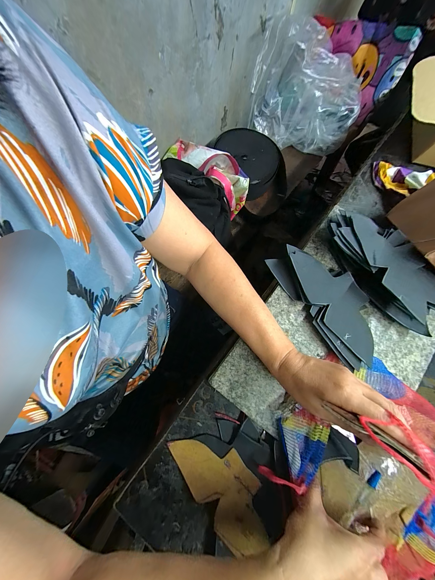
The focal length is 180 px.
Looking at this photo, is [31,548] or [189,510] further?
[189,510]

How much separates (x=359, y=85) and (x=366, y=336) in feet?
2.76

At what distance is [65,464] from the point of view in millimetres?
652

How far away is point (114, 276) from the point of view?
22.1cm

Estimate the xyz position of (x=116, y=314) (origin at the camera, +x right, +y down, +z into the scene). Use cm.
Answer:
(-14.2, 3.5, 26.0)

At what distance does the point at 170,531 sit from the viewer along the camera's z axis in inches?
10.23

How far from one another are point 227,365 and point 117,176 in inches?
10.96

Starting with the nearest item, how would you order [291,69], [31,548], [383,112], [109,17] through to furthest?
[31,548] < [109,17] < [291,69] < [383,112]

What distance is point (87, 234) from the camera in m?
0.18

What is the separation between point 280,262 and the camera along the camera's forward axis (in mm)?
328

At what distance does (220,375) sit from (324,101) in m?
0.89

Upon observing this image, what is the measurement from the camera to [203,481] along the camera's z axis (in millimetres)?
269

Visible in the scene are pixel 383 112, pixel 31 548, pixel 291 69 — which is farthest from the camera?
pixel 383 112

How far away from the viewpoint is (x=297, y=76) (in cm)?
56.6

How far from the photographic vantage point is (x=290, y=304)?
31.8cm

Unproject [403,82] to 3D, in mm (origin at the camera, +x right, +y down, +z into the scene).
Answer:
(562, -626, 558)

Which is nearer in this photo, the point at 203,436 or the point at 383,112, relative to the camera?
the point at 203,436

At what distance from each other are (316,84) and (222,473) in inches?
39.07

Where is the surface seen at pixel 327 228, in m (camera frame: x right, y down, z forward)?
(0.198, -0.110, 0.331)

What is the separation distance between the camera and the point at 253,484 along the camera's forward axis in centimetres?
25.8

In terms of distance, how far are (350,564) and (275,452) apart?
0.10 m

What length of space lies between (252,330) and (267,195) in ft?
1.78

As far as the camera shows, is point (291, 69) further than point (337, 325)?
Yes
